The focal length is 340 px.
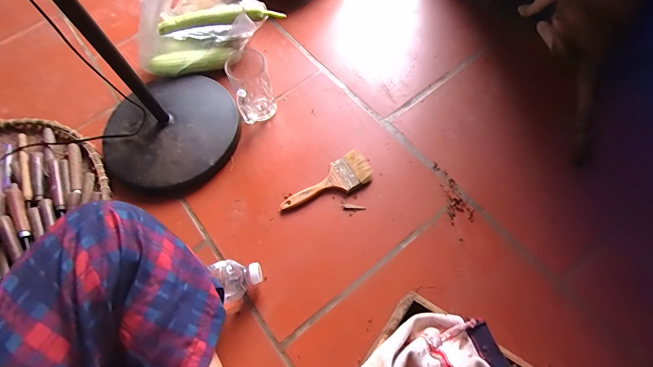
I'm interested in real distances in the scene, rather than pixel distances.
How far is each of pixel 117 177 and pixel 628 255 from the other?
0.92m

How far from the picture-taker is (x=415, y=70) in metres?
0.75

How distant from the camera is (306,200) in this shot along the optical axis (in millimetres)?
617

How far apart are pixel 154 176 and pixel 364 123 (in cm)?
42.1

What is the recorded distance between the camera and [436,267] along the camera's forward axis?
554 millimetres

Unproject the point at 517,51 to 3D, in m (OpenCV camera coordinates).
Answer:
(0.427, -0.295, 0.752)

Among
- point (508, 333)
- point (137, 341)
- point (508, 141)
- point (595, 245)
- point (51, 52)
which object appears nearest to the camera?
point (137, 341)

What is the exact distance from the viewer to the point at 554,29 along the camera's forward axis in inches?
27.62

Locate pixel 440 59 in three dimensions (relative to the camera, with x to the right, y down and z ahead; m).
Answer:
(0.253, -0.275, 0.748)

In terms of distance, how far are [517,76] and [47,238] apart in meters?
0.87

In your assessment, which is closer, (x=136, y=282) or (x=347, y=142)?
(x=136, y=282)

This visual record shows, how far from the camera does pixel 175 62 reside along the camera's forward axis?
70.8 cm

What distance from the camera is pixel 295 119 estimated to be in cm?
70.7

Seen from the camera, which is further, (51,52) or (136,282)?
(51,52)

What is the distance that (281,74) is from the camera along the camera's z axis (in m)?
0.77

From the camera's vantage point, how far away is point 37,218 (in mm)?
606

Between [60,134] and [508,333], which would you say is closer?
[508,333]

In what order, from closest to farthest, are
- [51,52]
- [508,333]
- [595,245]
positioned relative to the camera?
[508,333] → [595,245] → [51,52]

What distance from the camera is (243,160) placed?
651mm

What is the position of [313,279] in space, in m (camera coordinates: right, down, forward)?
(-0.021, 0.161, 0.565)

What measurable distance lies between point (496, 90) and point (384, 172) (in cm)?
31.0

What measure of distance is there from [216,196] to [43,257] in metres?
0.28

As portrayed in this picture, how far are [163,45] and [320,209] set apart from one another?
1.524 ft
